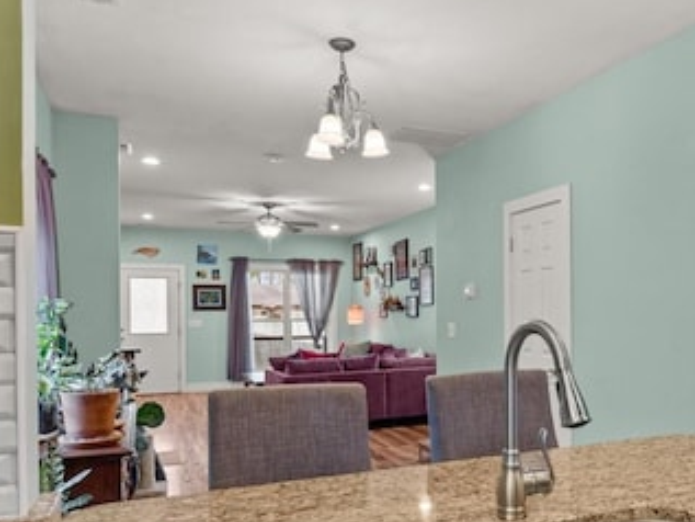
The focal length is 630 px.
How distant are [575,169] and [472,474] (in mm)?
2533

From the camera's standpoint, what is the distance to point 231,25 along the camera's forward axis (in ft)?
9.95

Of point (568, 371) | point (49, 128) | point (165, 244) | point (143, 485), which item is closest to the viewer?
point (568, 371)

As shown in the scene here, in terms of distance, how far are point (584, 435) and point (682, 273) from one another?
1.10m

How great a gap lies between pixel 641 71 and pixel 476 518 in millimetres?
2695

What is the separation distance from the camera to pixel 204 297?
405 inches

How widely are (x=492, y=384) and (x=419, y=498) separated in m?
0.74

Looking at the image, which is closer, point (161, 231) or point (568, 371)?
point (568, 371)

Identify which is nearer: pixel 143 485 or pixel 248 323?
pixel 143 485

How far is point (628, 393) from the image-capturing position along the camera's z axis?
296 centimetres

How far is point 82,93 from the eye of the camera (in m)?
4.07

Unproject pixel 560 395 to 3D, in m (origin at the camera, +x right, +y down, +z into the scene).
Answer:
(0.36, 0.23, 1.00)

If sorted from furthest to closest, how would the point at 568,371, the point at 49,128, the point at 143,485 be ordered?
1. the point at 49,128
2. the point at 143,485
3. the point at 568,371

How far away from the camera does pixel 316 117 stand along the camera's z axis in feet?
14.2

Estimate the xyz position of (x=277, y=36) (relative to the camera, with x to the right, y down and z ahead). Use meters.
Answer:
(-0.29, -1.03, 3.11)

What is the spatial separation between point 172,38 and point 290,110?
3.53ft

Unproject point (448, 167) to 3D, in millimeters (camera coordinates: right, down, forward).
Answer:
(828, -725, 4984)

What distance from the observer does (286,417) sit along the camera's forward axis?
1.65m

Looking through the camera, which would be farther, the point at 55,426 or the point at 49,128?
the point at 49,128

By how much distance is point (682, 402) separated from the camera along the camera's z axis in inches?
103

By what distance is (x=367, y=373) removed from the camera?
676 centimetres

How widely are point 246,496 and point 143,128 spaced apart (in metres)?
3.88

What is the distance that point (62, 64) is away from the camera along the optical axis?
143 inches
